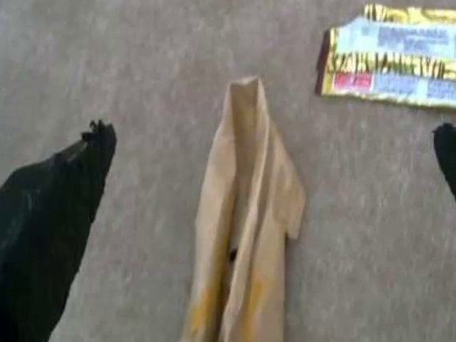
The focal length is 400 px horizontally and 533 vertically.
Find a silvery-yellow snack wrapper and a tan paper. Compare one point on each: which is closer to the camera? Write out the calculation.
Silvery-yellow snack wrapper: at (420, 57), depth ≈ 33.7 cm
Tan paper: at (252, 194), depth ≈ 29.6 cm
Compare the depths: 29.6 < 33.7
Closer: tan paper
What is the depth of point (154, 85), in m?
0.41
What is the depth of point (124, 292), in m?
0.32
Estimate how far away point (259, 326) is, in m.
0.27
